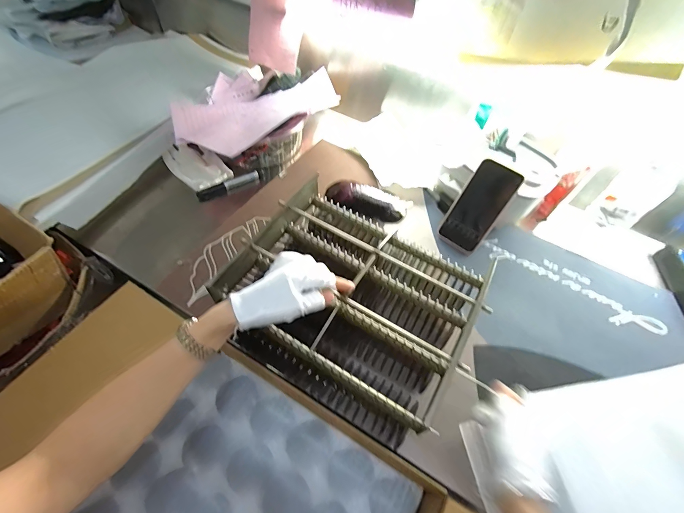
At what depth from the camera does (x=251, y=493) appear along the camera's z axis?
18.06 inches

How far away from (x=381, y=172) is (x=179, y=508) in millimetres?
726

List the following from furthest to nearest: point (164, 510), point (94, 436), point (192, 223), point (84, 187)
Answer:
point (192, 223), point (84, 187), point (164, 510), point (94, 436)

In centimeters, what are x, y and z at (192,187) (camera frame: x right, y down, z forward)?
(-29.3, -13.6, 65.7)

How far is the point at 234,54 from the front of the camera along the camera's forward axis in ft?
2.96

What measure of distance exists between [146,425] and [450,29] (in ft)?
2.50

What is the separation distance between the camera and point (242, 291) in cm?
38.8

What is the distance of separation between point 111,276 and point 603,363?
0.81 meters

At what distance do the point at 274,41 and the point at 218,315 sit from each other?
2.098 feet

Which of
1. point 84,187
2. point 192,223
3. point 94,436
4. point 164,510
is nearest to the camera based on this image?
point 94,436

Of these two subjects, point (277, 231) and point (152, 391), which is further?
point (277, 231)

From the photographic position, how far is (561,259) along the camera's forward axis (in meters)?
0.62

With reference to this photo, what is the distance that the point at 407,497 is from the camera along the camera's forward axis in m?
0.46

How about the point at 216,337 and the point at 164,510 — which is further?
the point at 164,510

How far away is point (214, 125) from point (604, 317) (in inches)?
30.49

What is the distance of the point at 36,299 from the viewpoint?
510mm

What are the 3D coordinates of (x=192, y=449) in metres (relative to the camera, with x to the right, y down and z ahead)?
(-0.215, 0.279, 0.483)

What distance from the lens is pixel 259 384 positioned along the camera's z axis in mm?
527

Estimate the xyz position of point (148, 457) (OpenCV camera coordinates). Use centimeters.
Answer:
(-27.3, 28.5, 47.3)

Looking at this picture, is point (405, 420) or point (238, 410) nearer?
point (405, 420)

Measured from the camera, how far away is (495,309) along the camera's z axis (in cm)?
55.7

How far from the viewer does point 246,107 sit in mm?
707

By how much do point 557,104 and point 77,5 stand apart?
1.17 m
